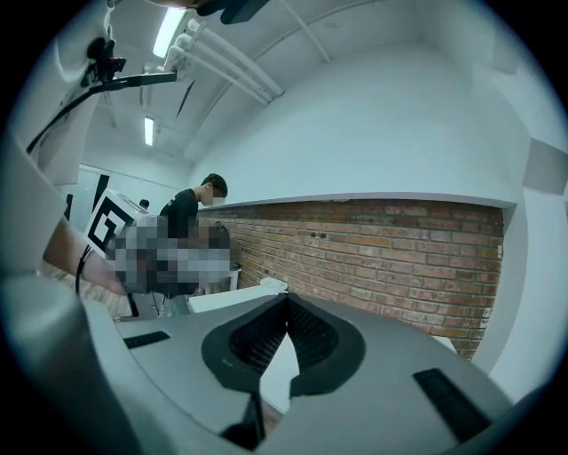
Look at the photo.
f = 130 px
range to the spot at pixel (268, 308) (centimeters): 8
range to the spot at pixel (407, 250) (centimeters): 50
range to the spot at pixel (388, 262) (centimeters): 55
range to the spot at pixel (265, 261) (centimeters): 105
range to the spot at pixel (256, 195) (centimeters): 99
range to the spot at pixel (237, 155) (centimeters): 127
